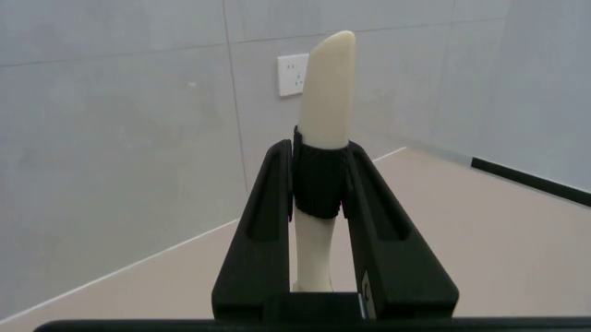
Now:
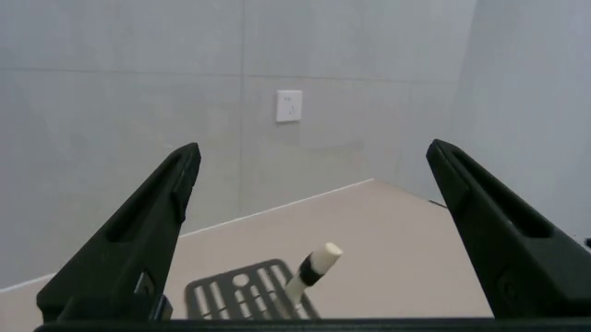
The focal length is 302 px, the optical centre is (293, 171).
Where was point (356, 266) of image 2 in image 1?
hidden
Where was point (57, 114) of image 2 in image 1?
out of view
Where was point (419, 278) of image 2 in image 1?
[470, 278]
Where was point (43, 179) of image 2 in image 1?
out of view
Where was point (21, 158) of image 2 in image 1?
out of view
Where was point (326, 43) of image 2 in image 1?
out of view
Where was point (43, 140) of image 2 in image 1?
out of view
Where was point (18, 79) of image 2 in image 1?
out of view
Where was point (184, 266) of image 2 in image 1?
[184, 282]
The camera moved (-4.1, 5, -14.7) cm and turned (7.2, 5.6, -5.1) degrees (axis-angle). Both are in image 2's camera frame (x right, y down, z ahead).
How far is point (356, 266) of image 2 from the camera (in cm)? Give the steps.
In image 1: hidden, so can't triangulate
Depth ≈ 73.9 cm
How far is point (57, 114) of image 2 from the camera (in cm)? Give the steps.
In image 1: out of view, so can't triangulate
Depth ≈ 53.0 cm
